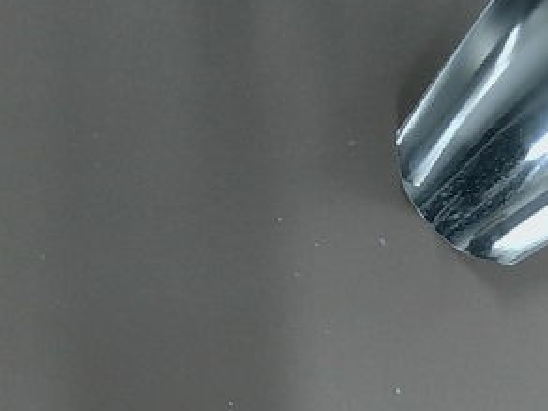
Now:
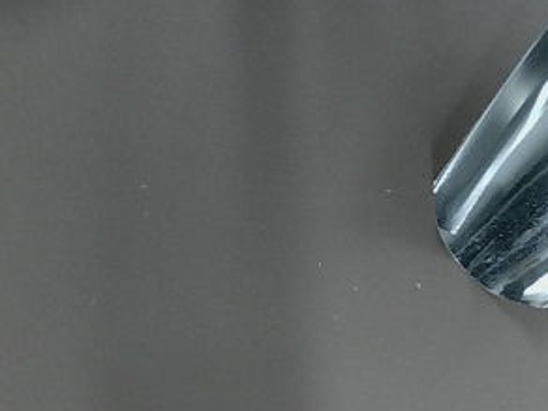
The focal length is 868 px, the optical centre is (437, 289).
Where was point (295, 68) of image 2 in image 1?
[254, 12]
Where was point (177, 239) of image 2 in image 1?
[130, 190]
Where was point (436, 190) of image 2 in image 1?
[399, 141]
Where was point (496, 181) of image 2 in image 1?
[462, 132]
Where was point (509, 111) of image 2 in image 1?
[476, 58]
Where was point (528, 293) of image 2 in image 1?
[495, 249]
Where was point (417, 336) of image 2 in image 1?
[380, 294]
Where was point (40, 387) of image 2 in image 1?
out of view
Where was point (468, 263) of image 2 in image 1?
[433, 218]
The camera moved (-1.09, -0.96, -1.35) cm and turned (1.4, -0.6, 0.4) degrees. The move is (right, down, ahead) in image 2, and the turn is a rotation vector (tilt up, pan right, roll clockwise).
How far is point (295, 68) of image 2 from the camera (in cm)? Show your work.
In image 1: (254, 12)
Lens distortion: small
With the camera's turn undone = (254, 12) rotated by (-1.4, 0.6, -0.4) degrees = (263, 37)
Disparity in x = 263 − 295 = -32 px
Pixels from centre = 263 − 437 = -174 px
Depth = (focal length × move right − pixels from centre × move ahead) / disparity = (868 × (-1.09) − (-174) × (-1.35)) / (-32) = (-946.12 − 234.9) / (-32) = -1181.02 / (-32) = 36.9 cm
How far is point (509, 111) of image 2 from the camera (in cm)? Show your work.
In image 1: (476, 58)
Lens distortion: small
With the camera's turn undone = (476, 58) rotated by (-1.4, 0.6, -0.4) degrees = (483, 80)
Disparity in y = 80 − 111 = -31 px
Pixels from centre = 80 − 289 = -209 px
Depth = (focal length × move down − pixels from centre × move ahead) / disparity = (868 × (-0.96) − (-209) × (-1.35)) / (-31) = (-833.28 − 282.15) / (-31) = -1115.43 / (-31) = 36.0 cm
